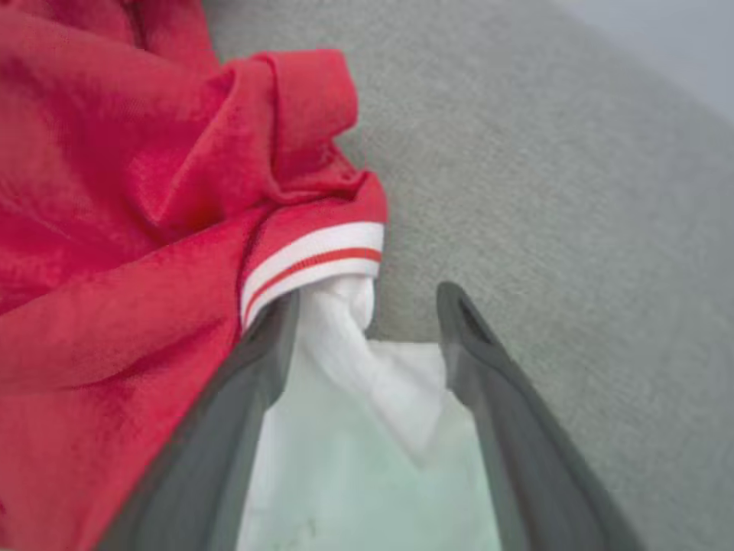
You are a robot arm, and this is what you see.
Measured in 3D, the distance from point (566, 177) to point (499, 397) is 0.141 m.
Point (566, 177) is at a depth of 0.175 m.
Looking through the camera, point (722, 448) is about 0.154 m away.
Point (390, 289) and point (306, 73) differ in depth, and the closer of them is point (306, 73).
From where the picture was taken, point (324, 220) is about 0.111 m away.
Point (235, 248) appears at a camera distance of 0.108 m.
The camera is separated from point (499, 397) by 0.074 m.
